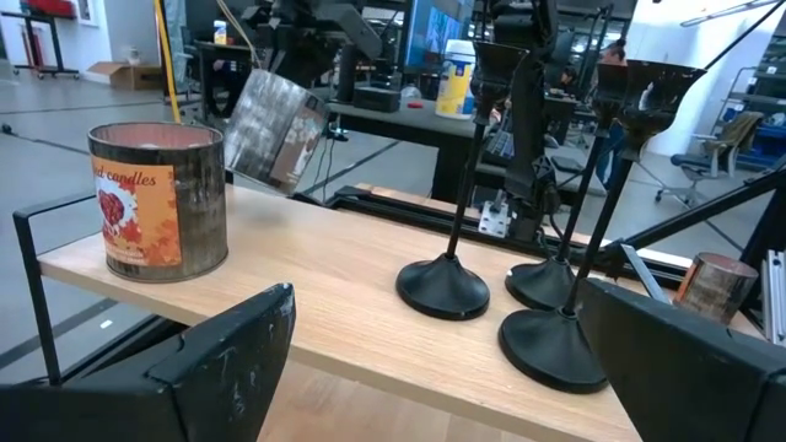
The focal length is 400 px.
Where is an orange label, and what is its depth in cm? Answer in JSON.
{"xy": [135, 186], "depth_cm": 22.4}
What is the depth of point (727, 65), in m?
4.38
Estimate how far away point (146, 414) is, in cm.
5.4
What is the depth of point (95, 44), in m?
5.25
